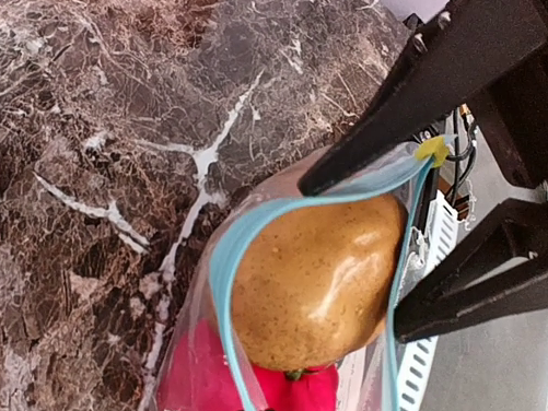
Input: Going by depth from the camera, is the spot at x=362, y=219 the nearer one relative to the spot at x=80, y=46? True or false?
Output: True
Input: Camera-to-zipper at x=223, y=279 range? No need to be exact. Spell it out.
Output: Four inches
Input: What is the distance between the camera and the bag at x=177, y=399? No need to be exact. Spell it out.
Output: Five inches
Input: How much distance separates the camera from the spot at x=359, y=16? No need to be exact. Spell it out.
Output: Sixteen inches
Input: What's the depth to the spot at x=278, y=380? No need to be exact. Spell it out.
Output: Five inches
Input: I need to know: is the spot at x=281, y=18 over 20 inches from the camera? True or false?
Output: False
